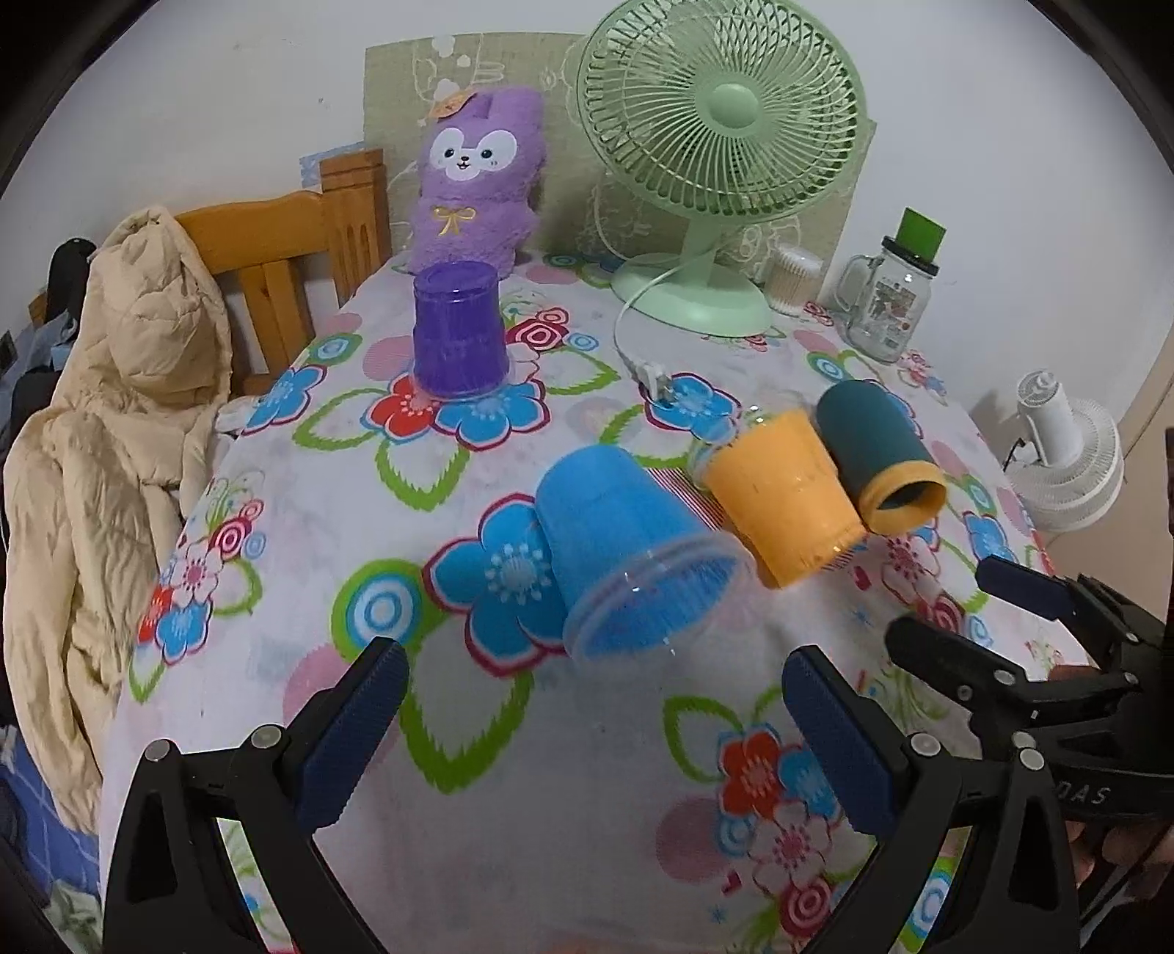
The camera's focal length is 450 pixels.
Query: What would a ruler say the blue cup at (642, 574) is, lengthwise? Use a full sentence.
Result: Measured along its longest side, the blue cup at (642, 574) is about 3.4 in.
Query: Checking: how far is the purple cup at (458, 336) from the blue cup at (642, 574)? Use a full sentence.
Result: The estimated distance from the blue cup at (642, 574) to the purple cup at (458, 336) is 7.6 in.
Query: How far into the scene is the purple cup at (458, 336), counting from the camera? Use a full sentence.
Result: The purple cup at (458, 336) lies at roughly 9.8 in from the camera.
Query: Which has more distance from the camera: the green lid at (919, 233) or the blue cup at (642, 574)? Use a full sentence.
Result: Of the blue cup at (642, 574) and the green lid at (919, 233), the one sitting further away is the green lid.
